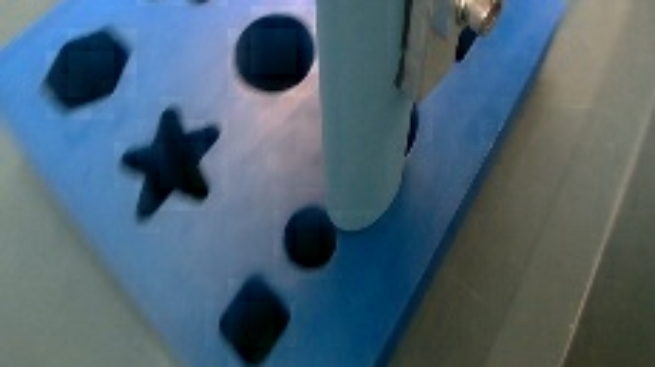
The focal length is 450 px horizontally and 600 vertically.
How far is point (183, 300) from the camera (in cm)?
17.6
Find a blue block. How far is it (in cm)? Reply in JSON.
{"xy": [289, 351], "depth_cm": 16.8}
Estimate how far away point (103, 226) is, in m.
0.190
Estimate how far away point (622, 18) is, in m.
0.314
